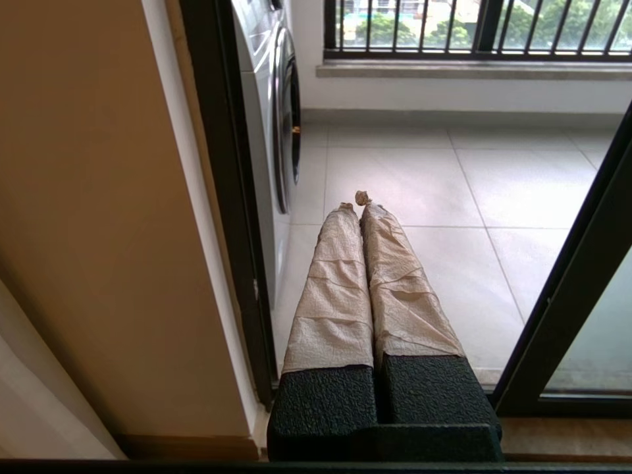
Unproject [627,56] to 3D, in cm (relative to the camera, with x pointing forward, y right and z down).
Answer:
(198.2, 147.0, -85.3)

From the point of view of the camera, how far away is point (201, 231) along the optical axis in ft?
1.74

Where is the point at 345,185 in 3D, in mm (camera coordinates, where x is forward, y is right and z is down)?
(1759, 126, -213)

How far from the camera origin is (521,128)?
6.912ft

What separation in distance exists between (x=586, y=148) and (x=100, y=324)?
2.13 m

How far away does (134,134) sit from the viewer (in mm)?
435

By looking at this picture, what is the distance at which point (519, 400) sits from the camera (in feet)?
3.10

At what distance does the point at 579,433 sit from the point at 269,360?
720 mm

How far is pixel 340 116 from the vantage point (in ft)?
7.09

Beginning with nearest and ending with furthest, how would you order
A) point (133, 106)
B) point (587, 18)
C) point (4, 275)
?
point (133, 106) → point (4, 275) → point (587, 18)

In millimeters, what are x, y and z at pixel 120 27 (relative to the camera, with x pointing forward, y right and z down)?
(370, -167, -179)

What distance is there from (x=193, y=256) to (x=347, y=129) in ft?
5.60

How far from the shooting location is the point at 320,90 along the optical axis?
207.8 cm

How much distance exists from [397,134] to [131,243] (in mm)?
1743

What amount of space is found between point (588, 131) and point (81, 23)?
2324mm

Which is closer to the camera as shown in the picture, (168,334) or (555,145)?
(168,334)

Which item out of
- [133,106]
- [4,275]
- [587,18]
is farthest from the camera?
[587,18]

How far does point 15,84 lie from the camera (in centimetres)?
40.4

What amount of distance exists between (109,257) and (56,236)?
0.07 metres

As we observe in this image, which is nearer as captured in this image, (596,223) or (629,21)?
(596,223)

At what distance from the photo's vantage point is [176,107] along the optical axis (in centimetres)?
44.5

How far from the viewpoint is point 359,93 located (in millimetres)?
2080
